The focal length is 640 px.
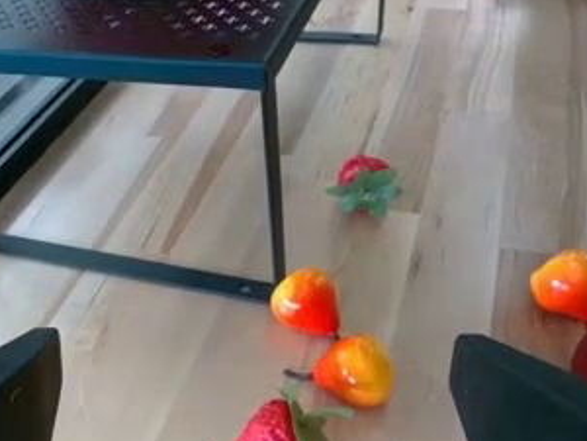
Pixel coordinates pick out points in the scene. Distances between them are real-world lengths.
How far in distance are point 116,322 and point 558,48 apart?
412 mm

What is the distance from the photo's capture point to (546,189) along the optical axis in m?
0.41

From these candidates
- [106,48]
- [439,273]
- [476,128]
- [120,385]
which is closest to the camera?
[106,48]

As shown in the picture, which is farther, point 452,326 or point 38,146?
point 38,146

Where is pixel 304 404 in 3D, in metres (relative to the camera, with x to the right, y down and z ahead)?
(0.004, 0.085, 0.292)

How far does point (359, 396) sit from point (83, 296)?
0.549ft

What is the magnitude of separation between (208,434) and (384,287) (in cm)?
12.5

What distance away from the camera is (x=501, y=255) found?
1.189 feet

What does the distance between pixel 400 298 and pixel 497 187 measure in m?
0.11

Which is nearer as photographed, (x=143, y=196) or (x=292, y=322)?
(x=292, y=322)

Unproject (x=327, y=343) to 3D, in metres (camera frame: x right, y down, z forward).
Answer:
(0.016, 0.062, 0.318)

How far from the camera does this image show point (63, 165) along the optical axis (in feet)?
1.48

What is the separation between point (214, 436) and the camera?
0.917 feet

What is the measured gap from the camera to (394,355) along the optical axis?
0.31m

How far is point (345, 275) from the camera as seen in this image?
0.35 meters

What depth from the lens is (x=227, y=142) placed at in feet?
1.52

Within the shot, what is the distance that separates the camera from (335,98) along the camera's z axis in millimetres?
501
